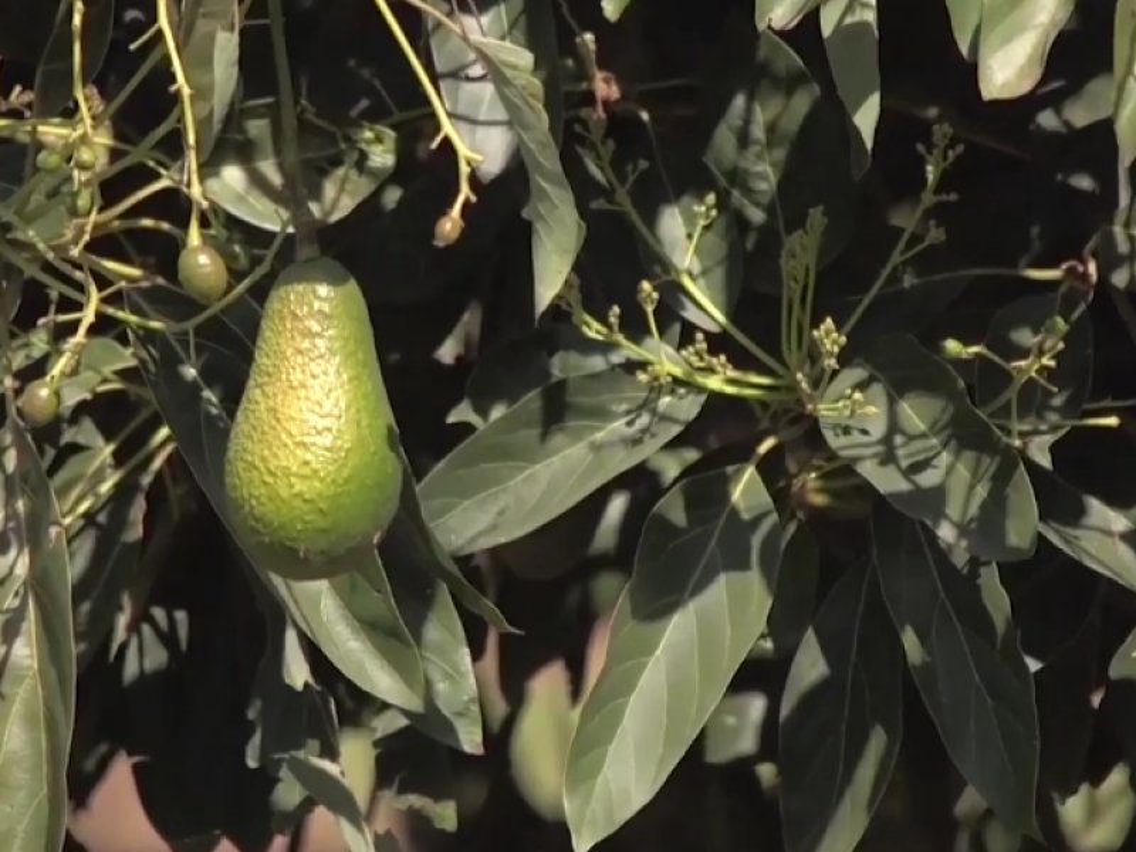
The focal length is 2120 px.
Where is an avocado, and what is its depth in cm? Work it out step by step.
Position in the image: (313, 430)
Edge pixels: (307, 578), (318, 260)
Size in pixels = sqrt((318 - 307)^2 + (578 - 260)^2) = 318 px
Actual size: about 10.7 cm
Depth = focal length * actual size / size in pixels = 2120 * 10.7 / 318 = 71.3 cm
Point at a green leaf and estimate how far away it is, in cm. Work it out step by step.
Position in the image: (203, 438)
Edge pixels: (146, 290), (411, 710)
Size in pixels = sqrt((411 - 146)^2 + (710 - 290)^2) = 497 px
Actual size: about 19.4 cm
Depth = focal length * actual size / size in pixels = 2120 * 19.4 / 497 = 82.8 cm
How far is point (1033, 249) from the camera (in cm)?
89.4
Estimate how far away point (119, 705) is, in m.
1.018
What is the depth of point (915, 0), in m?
0.893
